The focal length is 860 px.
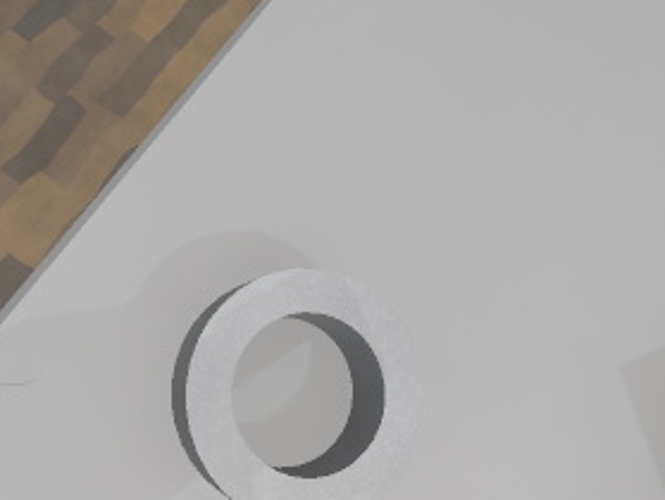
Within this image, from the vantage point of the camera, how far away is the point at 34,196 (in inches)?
41.44

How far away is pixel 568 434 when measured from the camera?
21.3cm

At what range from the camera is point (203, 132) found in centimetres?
19.3

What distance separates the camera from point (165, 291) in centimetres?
18.5

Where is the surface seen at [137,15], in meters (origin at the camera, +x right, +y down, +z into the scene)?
(-0.266, -0.319, 1.125)

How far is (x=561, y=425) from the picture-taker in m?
0.21

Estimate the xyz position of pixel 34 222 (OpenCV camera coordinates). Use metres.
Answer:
(-0.374, -0.034, 1.049)

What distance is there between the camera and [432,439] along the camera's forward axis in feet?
0.66

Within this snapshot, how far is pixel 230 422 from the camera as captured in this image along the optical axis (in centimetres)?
16.8

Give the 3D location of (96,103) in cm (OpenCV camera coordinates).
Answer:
(-31.0, -19.2, 109.3)

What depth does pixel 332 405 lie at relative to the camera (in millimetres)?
195

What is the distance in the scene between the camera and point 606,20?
0.766 feet
